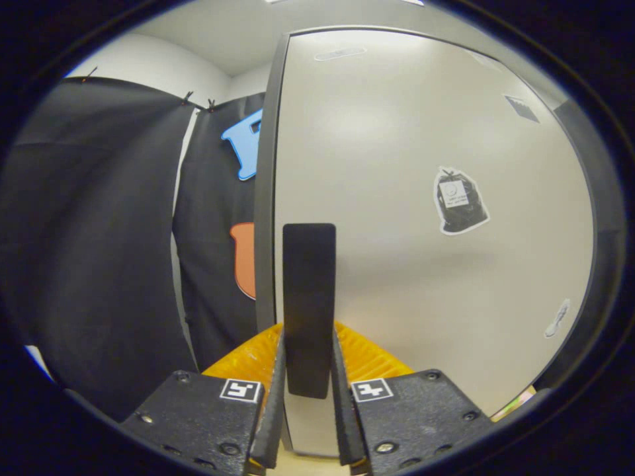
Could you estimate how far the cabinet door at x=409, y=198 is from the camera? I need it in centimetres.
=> 13.5 centimetres
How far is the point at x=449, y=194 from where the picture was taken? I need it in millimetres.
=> 127 millimetres
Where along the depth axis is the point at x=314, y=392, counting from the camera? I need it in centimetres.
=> 11.0 centimetres
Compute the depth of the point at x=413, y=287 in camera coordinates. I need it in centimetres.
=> 13.2 centimetres
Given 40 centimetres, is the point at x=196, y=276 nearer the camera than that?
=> no
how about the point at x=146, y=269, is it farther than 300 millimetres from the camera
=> yes
